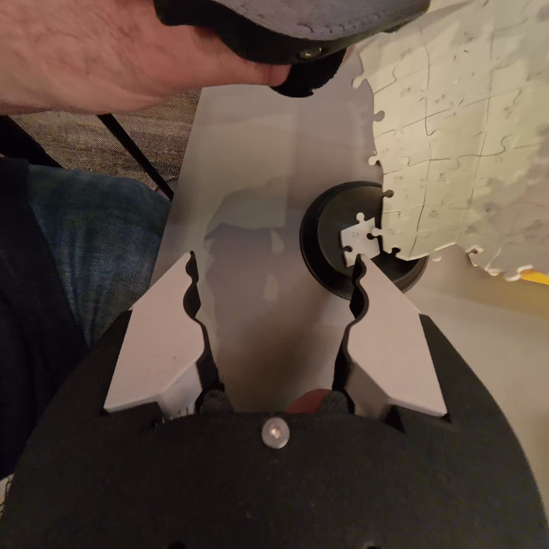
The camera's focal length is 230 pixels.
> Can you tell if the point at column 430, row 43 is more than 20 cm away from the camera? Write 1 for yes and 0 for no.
0
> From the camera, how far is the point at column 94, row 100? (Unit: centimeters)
8.1 cm.
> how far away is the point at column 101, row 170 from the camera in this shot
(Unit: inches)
38.0 in.
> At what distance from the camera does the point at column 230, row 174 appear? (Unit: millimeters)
180 mm.
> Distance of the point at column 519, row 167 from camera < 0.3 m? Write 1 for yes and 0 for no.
1
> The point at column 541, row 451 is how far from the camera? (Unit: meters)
0.138 m.
